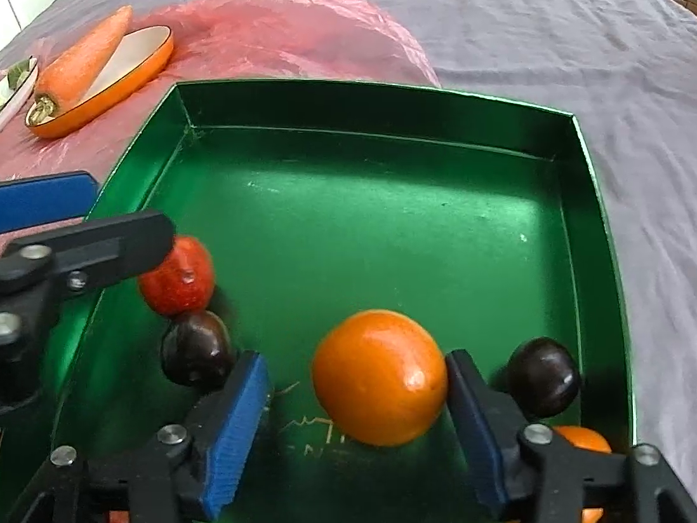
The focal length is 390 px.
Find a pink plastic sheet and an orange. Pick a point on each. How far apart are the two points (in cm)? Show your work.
Pink plastic sheet: pixel (247, 32), depth ≈ 26.5 cm
Orange: pixel (378, 370), depth ≈ 10.2 cm
Difference across the image ≈ 22.6 cm
Depth difference = 26.5 - 10.2 = 16.3 cm
Straight-line distance = √(difference across the image² + depth difference²) = √(22.6² + 16.3²) = 27.9 cm
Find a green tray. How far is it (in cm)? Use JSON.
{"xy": [452, 210], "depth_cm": 17.4}
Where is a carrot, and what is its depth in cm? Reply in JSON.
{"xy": [65, 81], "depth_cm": 25.3}
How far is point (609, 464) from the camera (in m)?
0.066
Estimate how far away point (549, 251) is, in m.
0.159
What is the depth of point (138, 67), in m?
0.260
